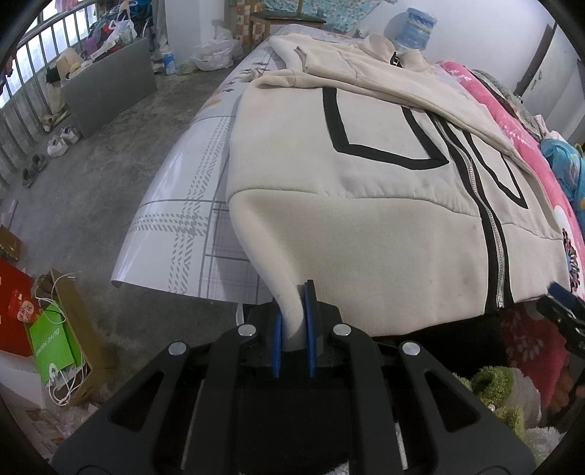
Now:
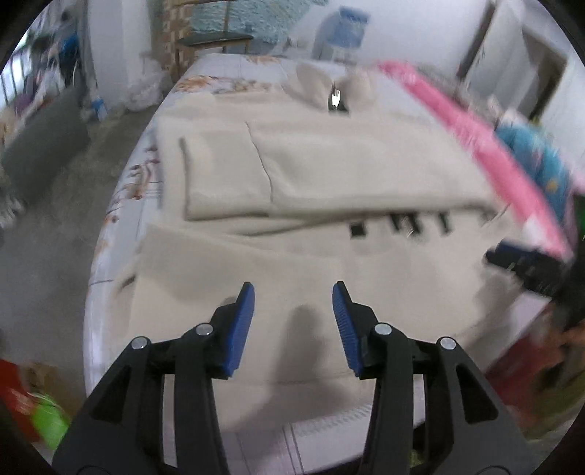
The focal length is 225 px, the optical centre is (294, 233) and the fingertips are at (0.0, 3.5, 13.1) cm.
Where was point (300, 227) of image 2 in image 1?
[375, 99]
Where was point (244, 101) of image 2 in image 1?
[332, 46]
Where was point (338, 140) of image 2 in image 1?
[397, 76]
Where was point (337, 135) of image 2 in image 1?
[397, 74]
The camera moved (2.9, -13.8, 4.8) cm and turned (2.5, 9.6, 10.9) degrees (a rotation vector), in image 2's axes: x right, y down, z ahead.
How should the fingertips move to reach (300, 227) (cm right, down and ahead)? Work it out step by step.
Match in image 1: (375, 99)
Lens distortion: too large to triangulate
Depth ≈ 18.0 cm
Right of the camera = (x - centre x) × depth / focal length = (300 - 294) × 18.0 / 225 = 0.5 cm
Down from the camera = (y - centre y) × depth / focal length = (227 - 233) × 18.0 / 225 = -0.5 cm
Offset = (right, down, depth) - fingertips = (0.5, -0.5, 18.0) - (0.0, 3.5, 13.1) = (0.5, -4.0, 4.9) cm
Between the fingers? no
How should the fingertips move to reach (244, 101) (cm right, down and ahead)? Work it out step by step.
Match in image 1: (332, 46)
Lens distortion: too large to triangulate
Depth ≈ 26.4 cm
Right of the camera ≈ -6.8 cm
Down from the camera ≈ -18.0 cm
Offset = (right, down, depth) - fingertips = (-6.8, -18.0, 26.4) - (0.0, 3.5, 13.1) = (-6.8, -21.5, 13.3) cm
Between the fingers? no
